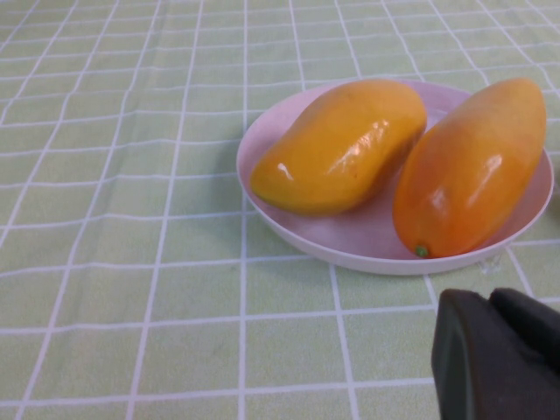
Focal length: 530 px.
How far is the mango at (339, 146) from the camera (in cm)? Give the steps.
Physical span ≈ 6.2 cm
Edges: (302, 112), (383, 186)
Span in pixels = √((383 − 302)² + (186 − 112)²) = 110 px
Depth = focal length × physical span / span in pixels = 530 × 6.2 / 110 = 29.9 cm
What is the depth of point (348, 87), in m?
0.30
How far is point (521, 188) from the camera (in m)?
0.26
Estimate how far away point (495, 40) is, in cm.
45.8
